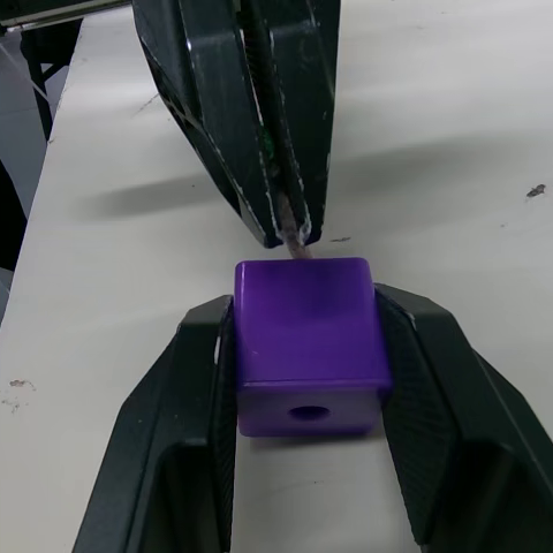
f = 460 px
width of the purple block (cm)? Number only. 2.6
